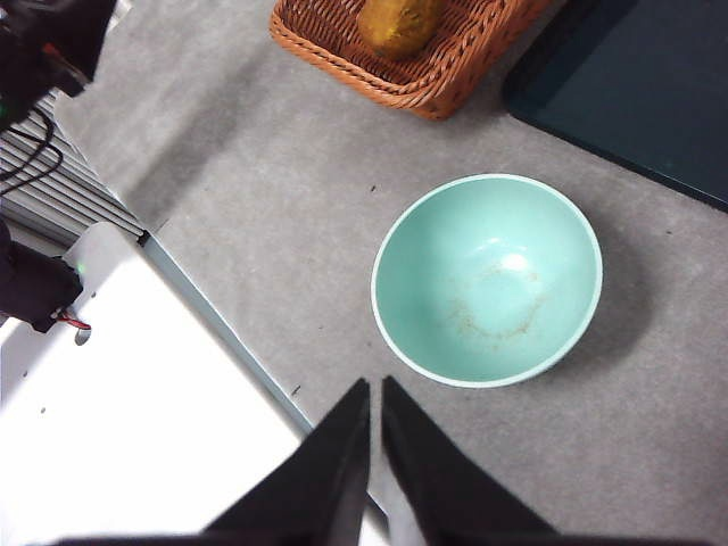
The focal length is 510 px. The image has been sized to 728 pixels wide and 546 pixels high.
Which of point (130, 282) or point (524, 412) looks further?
point (130, 282)

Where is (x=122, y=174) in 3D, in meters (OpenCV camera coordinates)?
(-0.255, -0.099, 0.523)

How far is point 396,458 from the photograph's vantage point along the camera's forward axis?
0.306 ft

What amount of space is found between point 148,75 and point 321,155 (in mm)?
288

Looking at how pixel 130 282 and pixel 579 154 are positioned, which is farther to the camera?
pixel 130 282

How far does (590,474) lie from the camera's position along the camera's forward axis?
0.26 metres

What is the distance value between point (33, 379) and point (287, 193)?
279 mm

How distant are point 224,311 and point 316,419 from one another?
0.400 feet

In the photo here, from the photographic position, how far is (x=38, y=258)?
17.46 inches

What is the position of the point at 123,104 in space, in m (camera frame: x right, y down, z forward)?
(-0.278, -0.187, 0.574)

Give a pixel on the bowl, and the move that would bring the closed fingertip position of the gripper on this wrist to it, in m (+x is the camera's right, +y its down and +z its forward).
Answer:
(488, 279), offset (0.071, -0.025, 0.197)

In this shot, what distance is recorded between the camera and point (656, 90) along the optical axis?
321mm

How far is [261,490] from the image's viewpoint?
0.08 m

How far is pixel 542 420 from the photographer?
0.916ft

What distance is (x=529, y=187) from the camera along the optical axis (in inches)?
11.21

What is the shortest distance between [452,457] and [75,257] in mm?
508

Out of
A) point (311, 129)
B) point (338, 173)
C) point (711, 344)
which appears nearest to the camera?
point (711, 344)

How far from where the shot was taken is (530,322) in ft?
0.99
